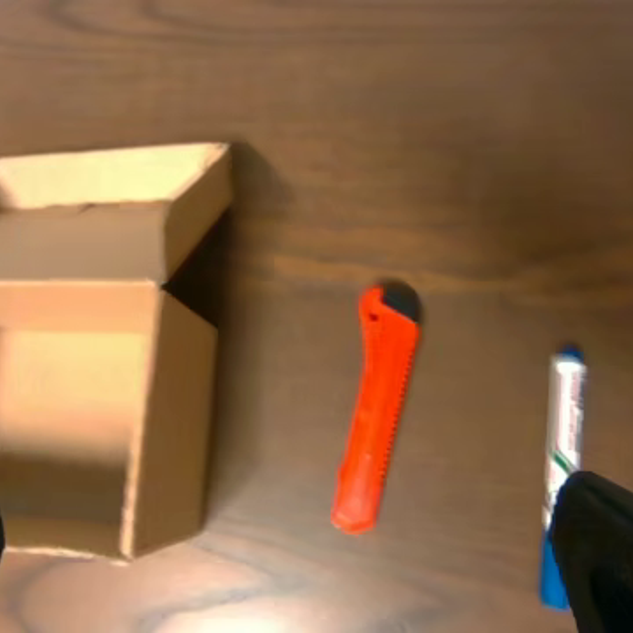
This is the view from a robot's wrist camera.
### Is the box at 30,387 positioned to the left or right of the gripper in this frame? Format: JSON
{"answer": "left"}

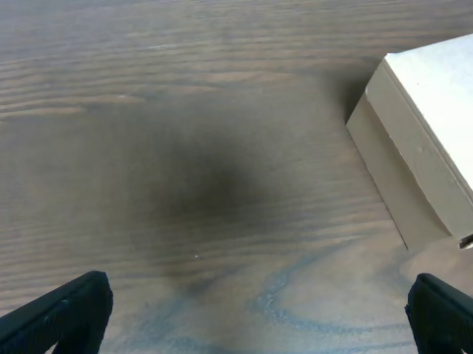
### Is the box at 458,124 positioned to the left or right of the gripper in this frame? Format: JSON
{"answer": "right"}

